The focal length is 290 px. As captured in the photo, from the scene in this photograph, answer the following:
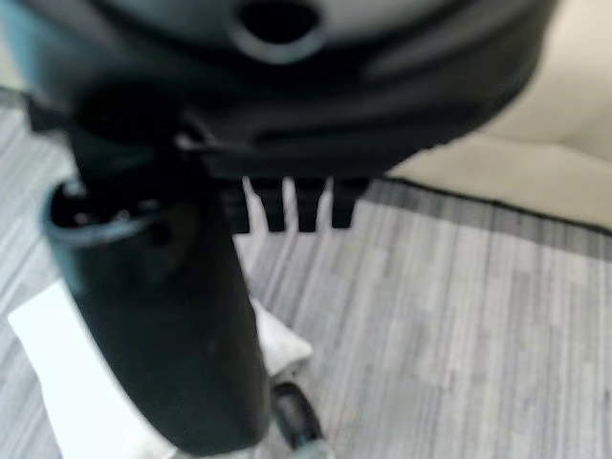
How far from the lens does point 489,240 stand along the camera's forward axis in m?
0.62

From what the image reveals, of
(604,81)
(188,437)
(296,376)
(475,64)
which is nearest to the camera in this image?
(475,64)

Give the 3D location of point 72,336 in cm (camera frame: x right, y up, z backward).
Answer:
(-46.8, -19.4, -58.3)

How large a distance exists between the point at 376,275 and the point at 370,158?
0.57 meters

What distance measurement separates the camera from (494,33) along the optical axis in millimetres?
43

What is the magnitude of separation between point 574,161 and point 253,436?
1.859ft

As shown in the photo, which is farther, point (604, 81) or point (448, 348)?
point (448, 348)

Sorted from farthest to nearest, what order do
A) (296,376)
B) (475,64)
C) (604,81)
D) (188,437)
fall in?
(296,376) → (604,81) → (188,437) → (475,64)

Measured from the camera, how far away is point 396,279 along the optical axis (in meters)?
0.60

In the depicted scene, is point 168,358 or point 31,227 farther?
point 31,227

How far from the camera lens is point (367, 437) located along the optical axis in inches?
20.22

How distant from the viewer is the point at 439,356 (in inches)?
21.72

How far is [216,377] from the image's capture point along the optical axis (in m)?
0.07

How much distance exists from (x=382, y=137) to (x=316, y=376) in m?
0.57

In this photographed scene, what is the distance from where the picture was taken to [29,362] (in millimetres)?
574

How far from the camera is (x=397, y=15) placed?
0.04 metres

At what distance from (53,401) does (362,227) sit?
69.8cm

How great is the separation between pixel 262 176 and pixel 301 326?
0.55 meters

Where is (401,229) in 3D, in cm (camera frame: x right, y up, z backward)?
(21.5, 2.4, -64.2)

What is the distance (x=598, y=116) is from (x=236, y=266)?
19.80 inches

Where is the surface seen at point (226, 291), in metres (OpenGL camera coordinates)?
(-0.019, -0.012, -0.069)

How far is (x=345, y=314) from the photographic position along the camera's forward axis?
0.59 m
